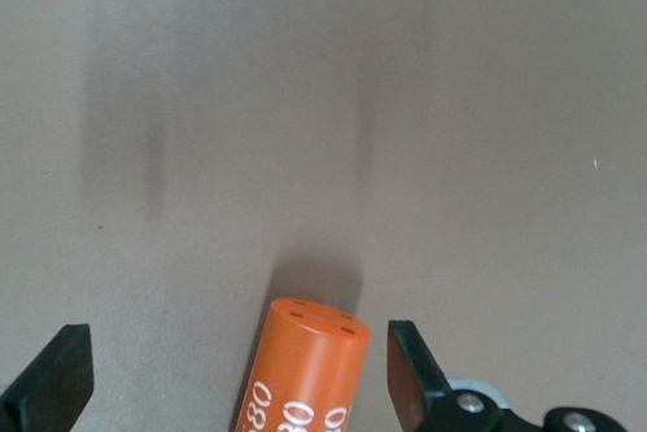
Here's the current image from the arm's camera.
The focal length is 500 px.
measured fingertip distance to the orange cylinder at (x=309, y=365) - 5 centimeters
